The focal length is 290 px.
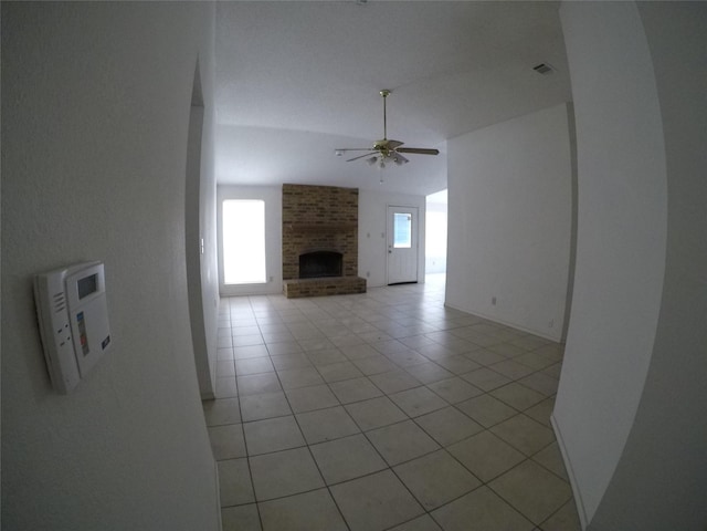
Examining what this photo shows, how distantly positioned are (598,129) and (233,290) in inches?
246

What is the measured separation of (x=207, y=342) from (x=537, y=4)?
330 centimetres

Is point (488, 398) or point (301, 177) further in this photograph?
point (301, 177)

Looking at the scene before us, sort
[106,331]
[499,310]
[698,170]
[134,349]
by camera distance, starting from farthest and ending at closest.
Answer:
[499,310] > [698,170] > [134,349] > [106,331]

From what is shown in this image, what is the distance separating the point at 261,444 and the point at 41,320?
184 cm

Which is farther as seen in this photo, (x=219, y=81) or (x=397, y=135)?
(x=397, y=135)

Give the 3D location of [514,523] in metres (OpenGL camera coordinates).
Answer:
(0.74, -1.19, -1.34)

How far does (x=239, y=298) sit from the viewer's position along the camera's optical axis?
6.13m

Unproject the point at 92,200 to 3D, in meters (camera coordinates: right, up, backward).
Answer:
(-0.39, 0.10, -0.43)

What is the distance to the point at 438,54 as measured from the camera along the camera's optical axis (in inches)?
98.5

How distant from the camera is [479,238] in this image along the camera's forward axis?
14.6 feet

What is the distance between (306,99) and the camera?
3322 mm

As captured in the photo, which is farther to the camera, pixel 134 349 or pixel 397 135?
pixel 397 135

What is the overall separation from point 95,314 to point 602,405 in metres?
1.85

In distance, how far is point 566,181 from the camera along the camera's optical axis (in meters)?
3.35

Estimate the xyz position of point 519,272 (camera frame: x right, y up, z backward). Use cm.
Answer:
(225, -10, -392)

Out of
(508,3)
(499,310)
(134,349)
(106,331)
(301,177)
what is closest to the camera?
(106,331)

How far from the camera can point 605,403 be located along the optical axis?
1.30 m

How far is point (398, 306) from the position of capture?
17.6 ft

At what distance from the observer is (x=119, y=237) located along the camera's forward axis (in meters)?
0.54

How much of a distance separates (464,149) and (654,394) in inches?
168

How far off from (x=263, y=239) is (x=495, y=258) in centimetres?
461

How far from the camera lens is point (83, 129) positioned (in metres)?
0.40
